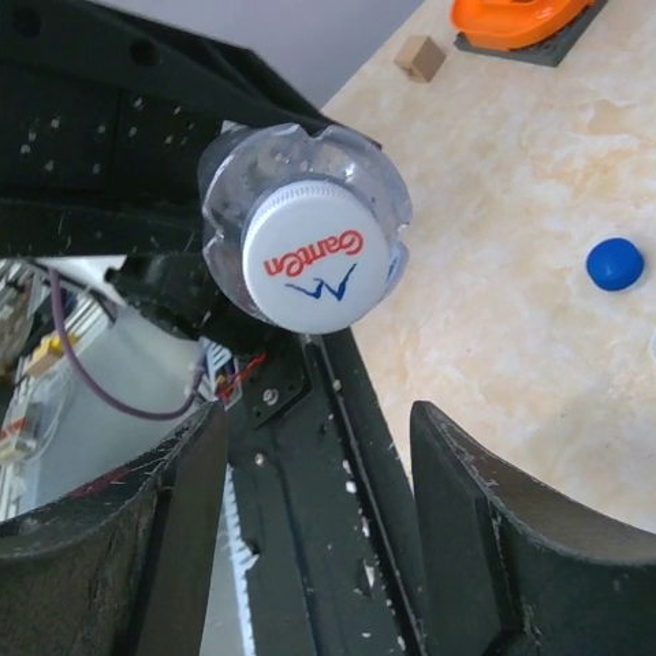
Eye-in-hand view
- Name the side of the blue cap @ <614, 265> where the white cap @ <316, 253> isn't, left or right.
- right
- If a pan meant to centre the blue cap @ <614, 265> went the right way but far too far, which edge of the view would the blue cap @ <614, 265> drift toward, left or right?
- left
- To bring the camera into contact with one of the white cap @ <316, 253> or the blue cap @ <614, 265>, which needs less travel?
- the white cap
- Dragging both straight at the camera, does the white cap @ <316, 253> reach it after the blue cap @ <614, 265>?
- no
